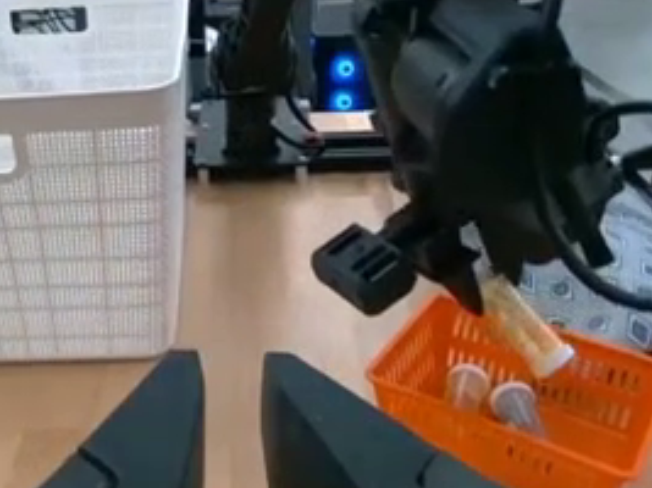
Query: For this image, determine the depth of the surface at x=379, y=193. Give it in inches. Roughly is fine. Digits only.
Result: 33
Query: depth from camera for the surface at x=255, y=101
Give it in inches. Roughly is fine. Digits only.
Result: 34
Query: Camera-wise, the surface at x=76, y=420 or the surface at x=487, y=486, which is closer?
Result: surface at x=487, y=486
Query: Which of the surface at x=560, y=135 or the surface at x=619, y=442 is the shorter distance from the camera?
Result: surface at x=560, y=135
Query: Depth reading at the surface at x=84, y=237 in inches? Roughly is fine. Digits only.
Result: 20
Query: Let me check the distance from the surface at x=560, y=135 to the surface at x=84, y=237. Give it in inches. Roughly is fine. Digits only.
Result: 12
